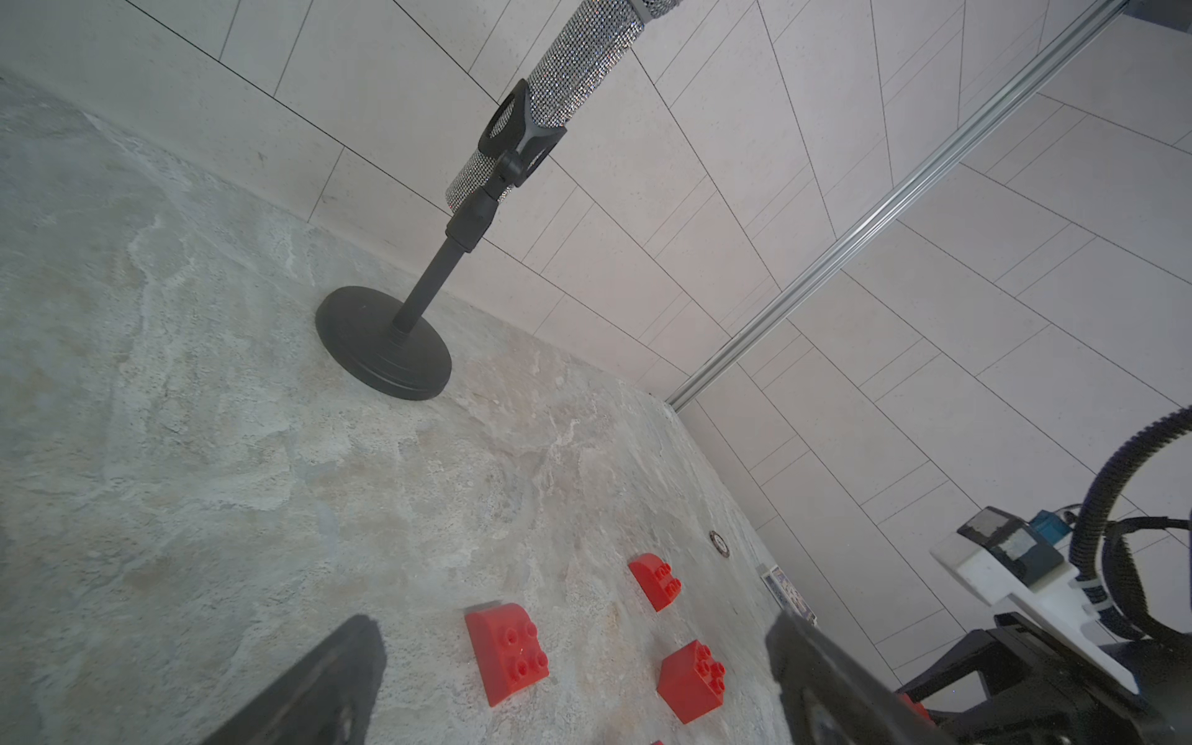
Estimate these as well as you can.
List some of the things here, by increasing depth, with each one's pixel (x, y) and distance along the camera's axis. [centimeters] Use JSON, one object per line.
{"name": "red toy brick", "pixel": [510, 658], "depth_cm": 22.3}
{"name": "silver glittery microphone", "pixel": [599, 33], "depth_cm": 24.0}
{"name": "red toy brick", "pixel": [691, 681], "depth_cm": 29.9}
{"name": "black microphone stand", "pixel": [385, 342], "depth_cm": 32.2}
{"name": "red toy brick", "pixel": [654, 575], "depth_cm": 37.4}

